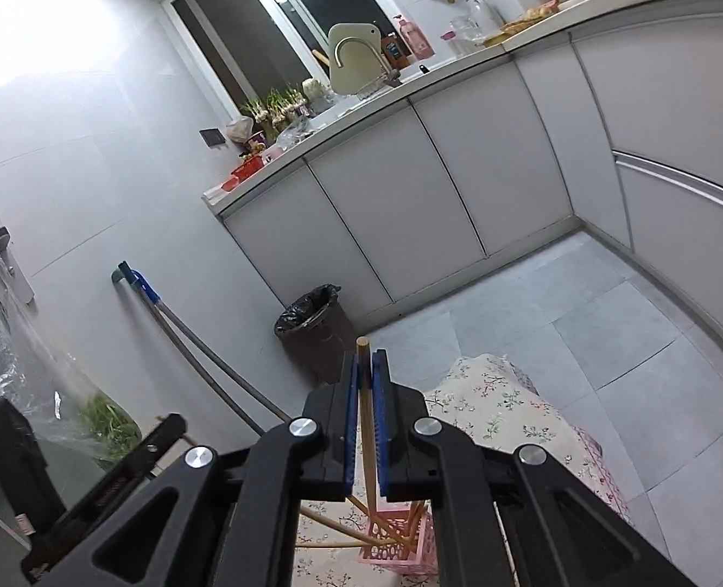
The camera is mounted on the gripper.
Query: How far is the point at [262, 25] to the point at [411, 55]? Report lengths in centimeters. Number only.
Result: 86
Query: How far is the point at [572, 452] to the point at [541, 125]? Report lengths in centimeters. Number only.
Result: 105
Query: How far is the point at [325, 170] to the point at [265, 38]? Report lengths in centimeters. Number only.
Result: 110
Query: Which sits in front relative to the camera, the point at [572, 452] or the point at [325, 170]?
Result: point at [572, 452]
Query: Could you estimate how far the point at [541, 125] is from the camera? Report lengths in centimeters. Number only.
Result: 94
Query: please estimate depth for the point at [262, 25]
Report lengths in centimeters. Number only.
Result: 134
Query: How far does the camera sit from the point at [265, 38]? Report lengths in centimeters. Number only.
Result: 138
